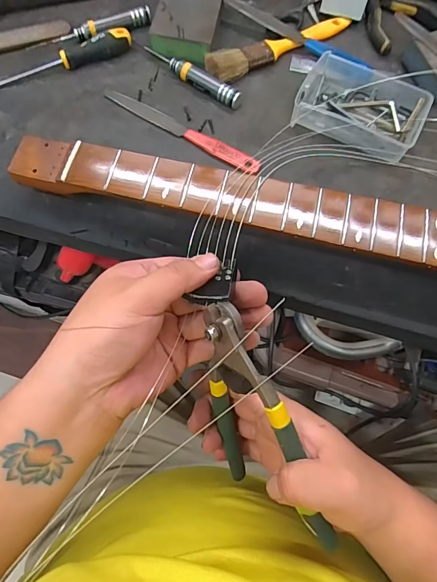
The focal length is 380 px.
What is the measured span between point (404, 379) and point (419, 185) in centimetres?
37.5

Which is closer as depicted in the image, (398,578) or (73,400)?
(73,400)

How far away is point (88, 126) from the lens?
39.3 centimetres

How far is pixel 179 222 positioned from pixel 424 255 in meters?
0.21

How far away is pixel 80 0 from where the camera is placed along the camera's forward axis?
0.46 metres

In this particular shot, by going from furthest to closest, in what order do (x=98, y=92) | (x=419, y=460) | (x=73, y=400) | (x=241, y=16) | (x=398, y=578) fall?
(x=419, y=460) → (x=241, y=16) → (x=98, y=92) → (x=398, y=578) → (x=73, y=400)

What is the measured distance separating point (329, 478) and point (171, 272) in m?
0.16

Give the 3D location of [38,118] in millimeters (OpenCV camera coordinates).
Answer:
(-186, -178, 394)

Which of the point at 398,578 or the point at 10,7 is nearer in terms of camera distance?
the point at 398,578

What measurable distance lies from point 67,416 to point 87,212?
0.20m

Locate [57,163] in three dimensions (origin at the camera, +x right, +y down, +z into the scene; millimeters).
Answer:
(-142, -112, 336)

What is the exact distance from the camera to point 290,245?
0.36 metres

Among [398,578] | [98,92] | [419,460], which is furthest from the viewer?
[419,460]

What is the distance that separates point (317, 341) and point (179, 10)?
48.4cm

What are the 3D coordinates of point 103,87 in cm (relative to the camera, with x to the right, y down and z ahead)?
(-12.4, -22.0, 41.2)

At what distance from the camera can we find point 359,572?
292 millimetres

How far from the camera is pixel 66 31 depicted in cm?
43.2

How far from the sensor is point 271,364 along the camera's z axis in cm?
66.8

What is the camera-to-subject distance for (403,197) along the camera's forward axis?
37.6 cm

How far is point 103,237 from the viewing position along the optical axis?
0.36 meters

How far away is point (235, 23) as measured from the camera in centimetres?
45.6

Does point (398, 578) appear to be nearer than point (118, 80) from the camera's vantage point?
Yes

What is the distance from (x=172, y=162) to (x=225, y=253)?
0.10 m
